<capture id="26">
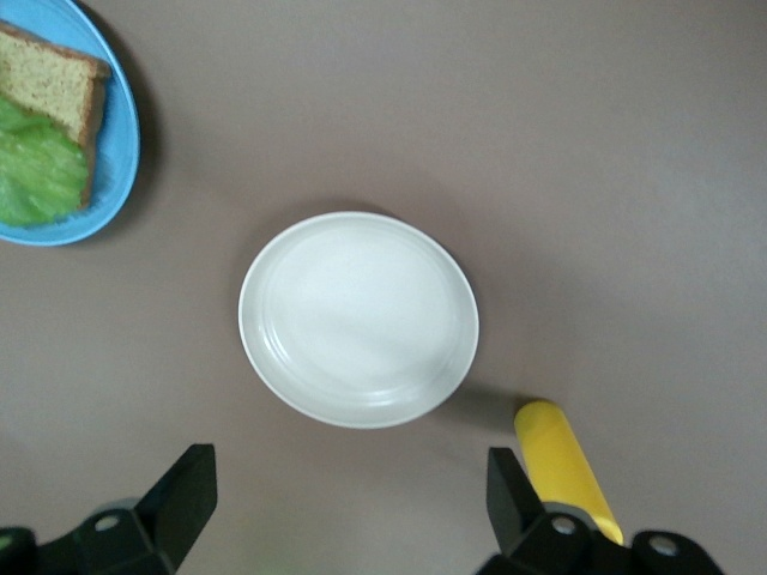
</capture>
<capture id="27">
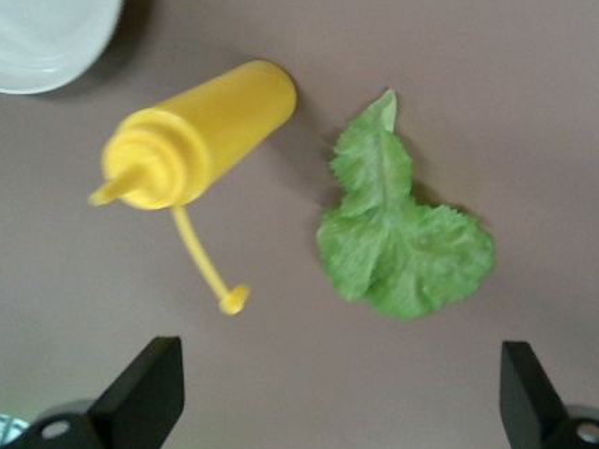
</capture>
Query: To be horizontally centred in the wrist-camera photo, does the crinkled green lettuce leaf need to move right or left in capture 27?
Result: left
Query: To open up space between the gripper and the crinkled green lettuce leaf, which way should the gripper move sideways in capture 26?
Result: right
